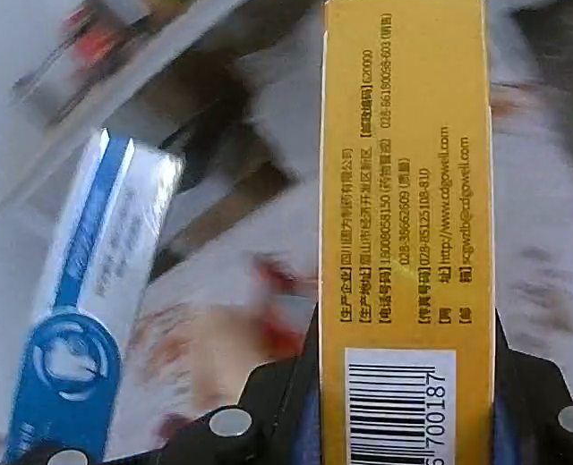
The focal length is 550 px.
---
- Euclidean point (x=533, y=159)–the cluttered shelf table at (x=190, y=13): 58 cm
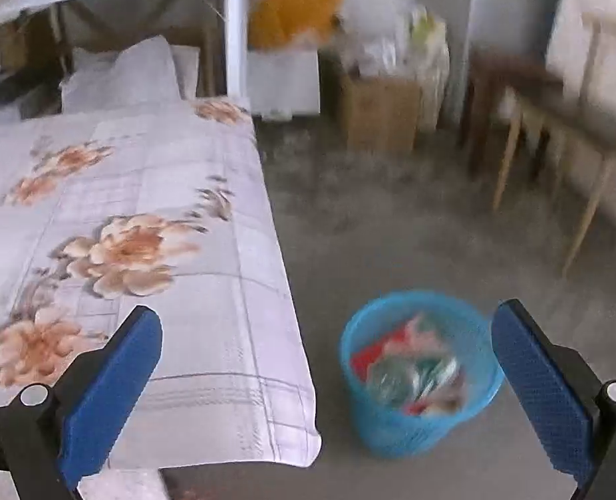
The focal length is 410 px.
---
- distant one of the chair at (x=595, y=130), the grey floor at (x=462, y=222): the grey floor
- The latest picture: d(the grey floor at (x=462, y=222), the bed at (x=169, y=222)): 104 cm
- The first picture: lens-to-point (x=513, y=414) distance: 8 cm
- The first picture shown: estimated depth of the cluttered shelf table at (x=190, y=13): 80 cm
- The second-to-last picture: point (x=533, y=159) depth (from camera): 45 cm
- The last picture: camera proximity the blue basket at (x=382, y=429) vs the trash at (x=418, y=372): the trash
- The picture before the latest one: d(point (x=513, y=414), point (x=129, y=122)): 195 cm
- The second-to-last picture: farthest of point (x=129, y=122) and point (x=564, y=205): point (x=129, y=122)
